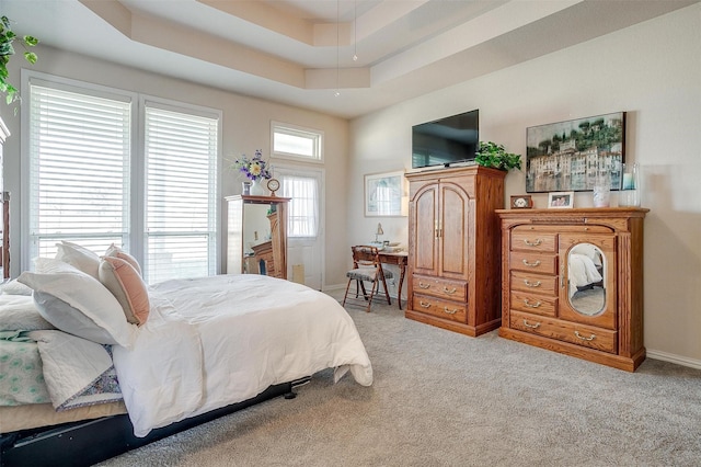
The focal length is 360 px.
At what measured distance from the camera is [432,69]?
409cm

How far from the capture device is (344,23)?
401 centimetres

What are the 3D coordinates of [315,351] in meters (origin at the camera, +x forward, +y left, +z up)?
(2.22, 0.21, -0.73)

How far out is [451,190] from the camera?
386 cm

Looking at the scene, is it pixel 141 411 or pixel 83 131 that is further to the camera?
pixel 83 131

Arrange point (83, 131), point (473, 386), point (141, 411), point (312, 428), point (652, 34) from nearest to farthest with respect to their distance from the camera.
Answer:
point (141, 411) → point (312, 428) → point (473, 386) → point (652, 34) → point (83, 131)

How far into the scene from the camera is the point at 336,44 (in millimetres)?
4031

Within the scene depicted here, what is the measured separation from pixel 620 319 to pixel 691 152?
1.44 metres

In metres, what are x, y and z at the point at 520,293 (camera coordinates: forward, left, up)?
(3.42, -1.62, -0.57)

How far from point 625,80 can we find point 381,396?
3.40 meters

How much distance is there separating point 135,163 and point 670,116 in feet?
17.2

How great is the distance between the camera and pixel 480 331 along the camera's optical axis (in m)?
3.66

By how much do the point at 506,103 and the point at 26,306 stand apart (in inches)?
175

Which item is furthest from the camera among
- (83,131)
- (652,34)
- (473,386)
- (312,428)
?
(83,131)

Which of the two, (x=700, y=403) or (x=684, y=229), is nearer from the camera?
(x=700, y=403)

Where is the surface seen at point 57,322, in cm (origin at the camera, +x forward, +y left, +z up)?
(161, 131, -40)

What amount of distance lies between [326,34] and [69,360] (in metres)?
3.85

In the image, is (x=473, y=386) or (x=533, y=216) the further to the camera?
(x=533, y=216)

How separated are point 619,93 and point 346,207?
392cm

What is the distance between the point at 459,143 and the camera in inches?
166

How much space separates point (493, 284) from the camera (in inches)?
153

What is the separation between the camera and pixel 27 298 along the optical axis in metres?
1.92

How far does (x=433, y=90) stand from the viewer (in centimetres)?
475
